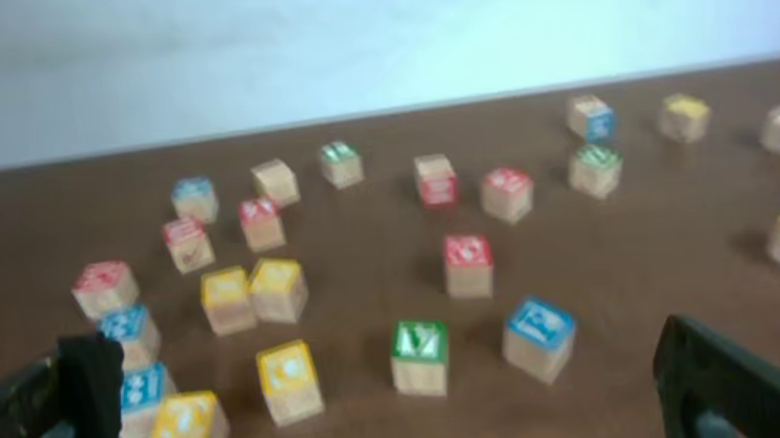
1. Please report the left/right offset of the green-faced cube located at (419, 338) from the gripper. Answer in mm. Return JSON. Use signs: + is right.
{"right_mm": 28}
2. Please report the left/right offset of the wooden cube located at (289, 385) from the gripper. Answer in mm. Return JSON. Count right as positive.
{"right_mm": -48}
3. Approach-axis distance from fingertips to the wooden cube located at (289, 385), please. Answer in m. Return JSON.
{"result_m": 0.139}
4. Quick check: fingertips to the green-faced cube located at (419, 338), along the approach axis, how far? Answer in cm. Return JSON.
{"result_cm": 16.4}
